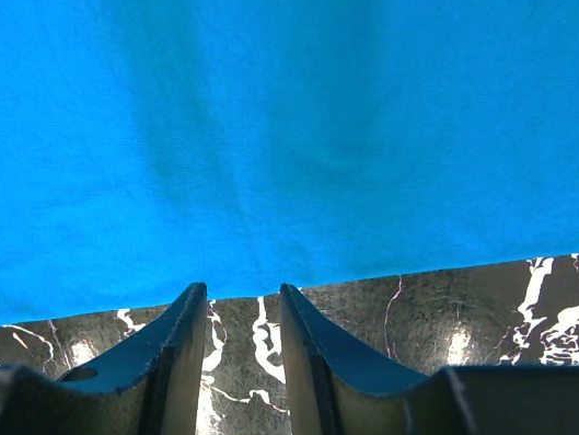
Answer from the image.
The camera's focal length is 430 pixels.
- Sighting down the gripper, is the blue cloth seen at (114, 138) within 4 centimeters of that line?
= No.
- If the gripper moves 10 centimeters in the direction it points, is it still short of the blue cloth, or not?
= No.
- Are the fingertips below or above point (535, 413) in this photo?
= Above.
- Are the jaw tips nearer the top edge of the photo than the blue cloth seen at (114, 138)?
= No.
